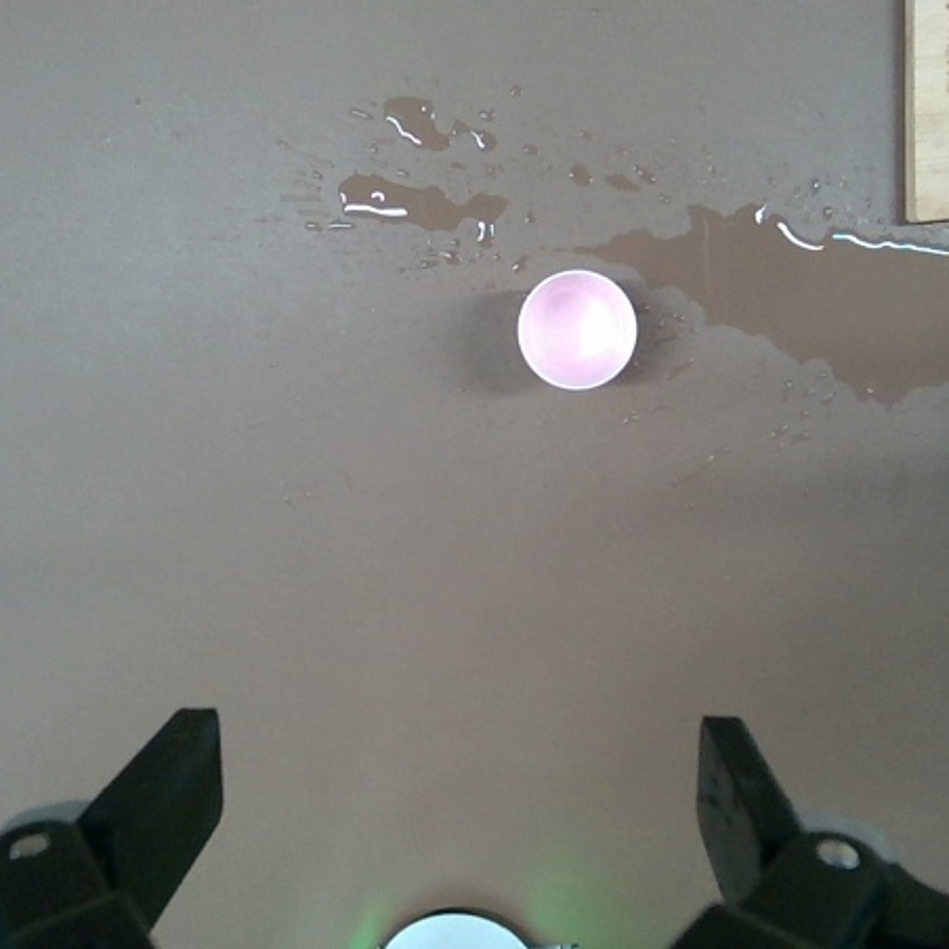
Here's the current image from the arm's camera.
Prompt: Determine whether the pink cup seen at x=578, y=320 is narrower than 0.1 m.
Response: yes

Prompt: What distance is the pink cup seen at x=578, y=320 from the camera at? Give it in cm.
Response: 55.6 cm

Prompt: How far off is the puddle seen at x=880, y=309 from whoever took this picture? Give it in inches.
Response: 23.8 in

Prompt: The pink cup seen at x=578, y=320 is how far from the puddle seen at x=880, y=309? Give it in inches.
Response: 9.3 in

